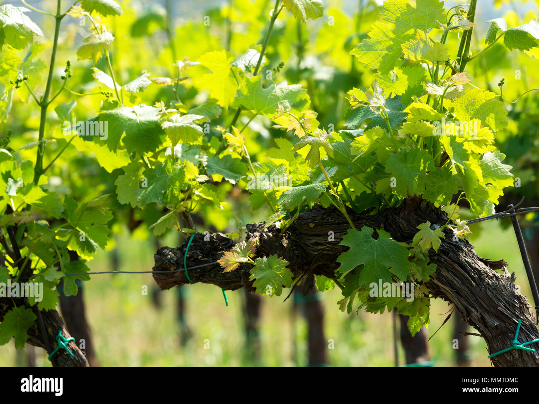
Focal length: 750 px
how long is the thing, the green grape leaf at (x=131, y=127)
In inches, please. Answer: 4.2 inches.
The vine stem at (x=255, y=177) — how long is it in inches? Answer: 4.0 inches.
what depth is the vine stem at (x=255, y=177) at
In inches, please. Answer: 40.4 inches.
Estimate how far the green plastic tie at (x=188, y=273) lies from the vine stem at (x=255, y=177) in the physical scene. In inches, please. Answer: 6.6 inches.
